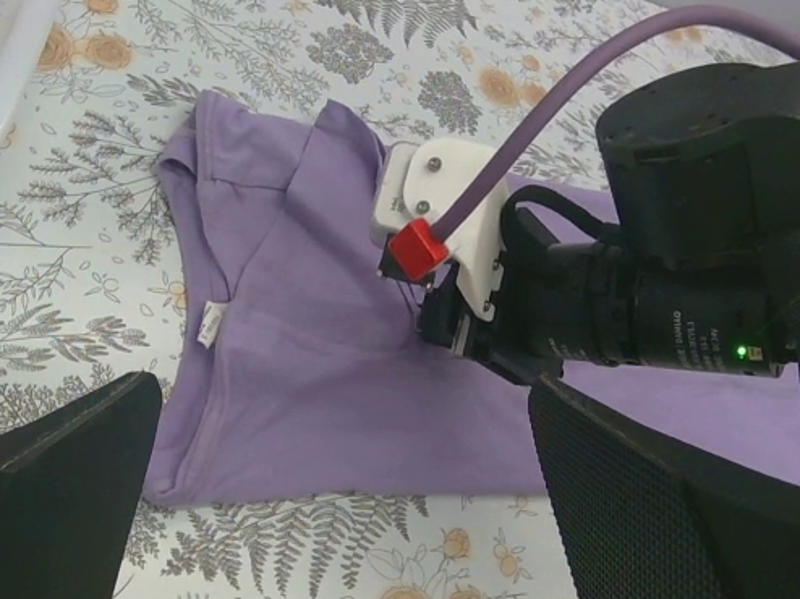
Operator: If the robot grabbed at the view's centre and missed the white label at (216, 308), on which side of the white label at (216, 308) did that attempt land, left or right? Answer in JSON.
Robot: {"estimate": "right"}
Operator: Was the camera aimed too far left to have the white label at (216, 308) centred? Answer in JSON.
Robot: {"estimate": "no"}
